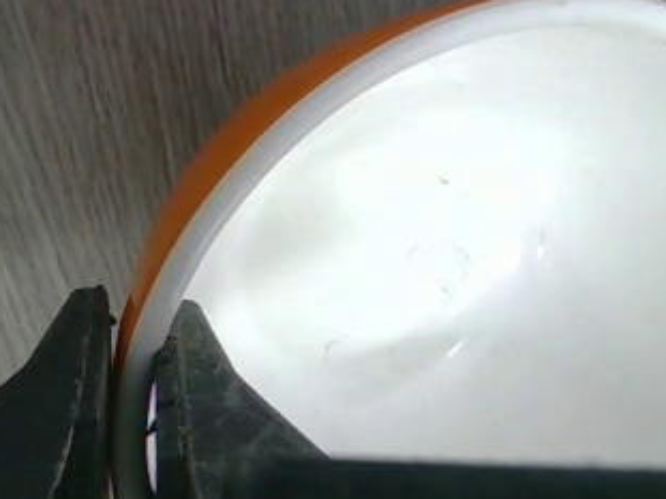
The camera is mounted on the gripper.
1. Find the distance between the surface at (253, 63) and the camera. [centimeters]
About 19.4 centimeters
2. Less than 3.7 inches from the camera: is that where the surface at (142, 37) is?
No
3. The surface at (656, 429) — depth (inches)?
About 7.1 inches
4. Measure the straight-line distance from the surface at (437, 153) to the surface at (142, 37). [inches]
About 2.4 inches
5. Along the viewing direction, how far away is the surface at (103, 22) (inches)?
About 6.8 inches
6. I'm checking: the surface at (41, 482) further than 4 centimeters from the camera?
Yes
